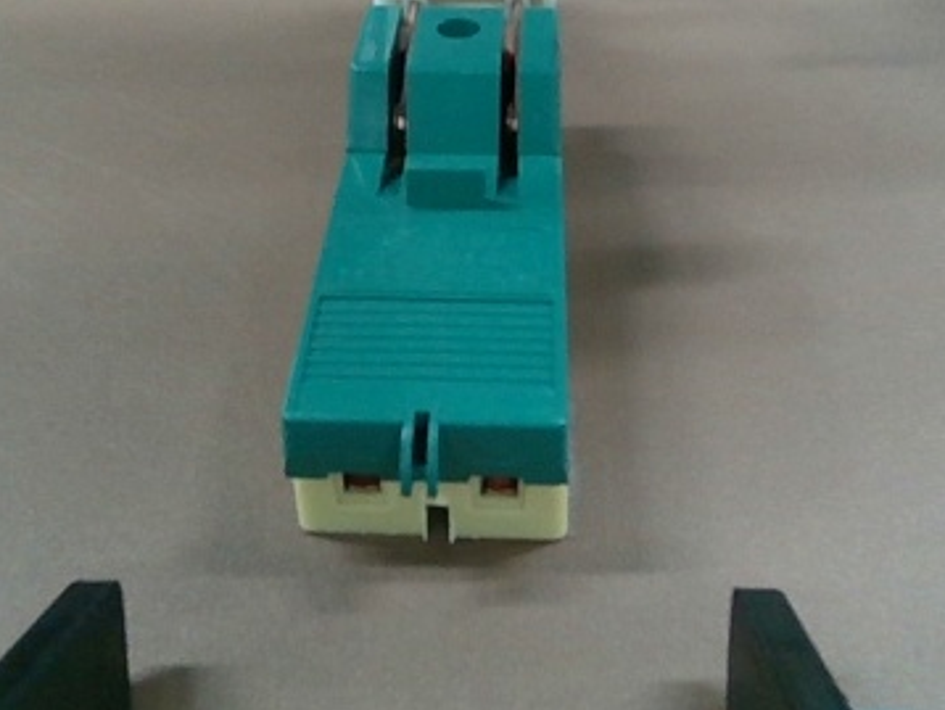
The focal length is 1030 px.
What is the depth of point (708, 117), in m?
0.272
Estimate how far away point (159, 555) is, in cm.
16.8
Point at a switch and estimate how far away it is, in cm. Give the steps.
Location: (434, 291)
Edge pixels: (325, 234), (566, 234)
Span in pixels = 566 − 325 = 241 px
Actual span ≈ 4.3 cm
Depth = focal length × actual span / span in pixels = 1030 × 4.3 / 241 = 18.4 cm
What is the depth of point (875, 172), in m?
0.251
